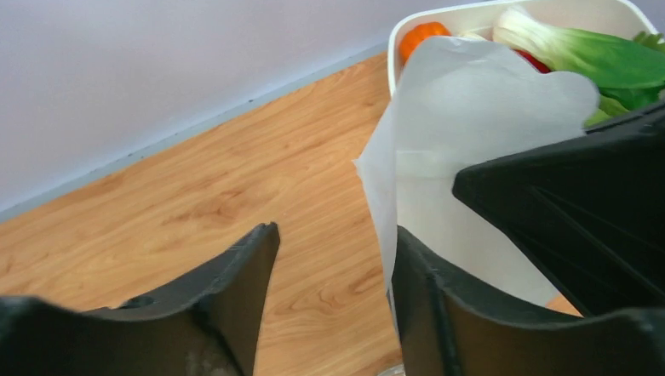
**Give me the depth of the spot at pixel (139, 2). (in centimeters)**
About 44.4 cm from the camera.

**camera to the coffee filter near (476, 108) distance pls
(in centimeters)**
Somewhere near 12.1 cm.

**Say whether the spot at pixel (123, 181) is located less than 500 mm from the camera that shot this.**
no

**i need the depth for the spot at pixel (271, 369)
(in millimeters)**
The camera is 448 mm from the spot at pixel (271, 369).

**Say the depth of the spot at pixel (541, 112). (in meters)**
Depth: 0.114 m.

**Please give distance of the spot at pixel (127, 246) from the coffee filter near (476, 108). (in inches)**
That's roughly 22.2 in.

